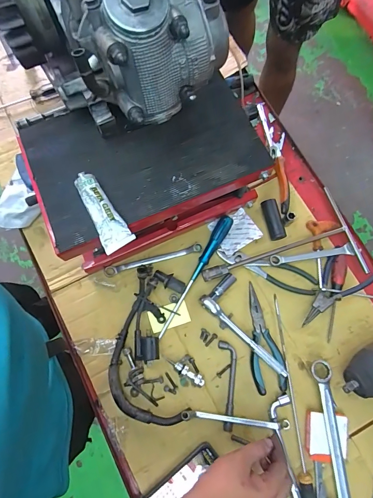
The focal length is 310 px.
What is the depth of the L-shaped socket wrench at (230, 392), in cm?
55.5
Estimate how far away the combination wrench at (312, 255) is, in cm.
61.0
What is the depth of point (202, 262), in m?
0.582
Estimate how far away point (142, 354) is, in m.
0.535
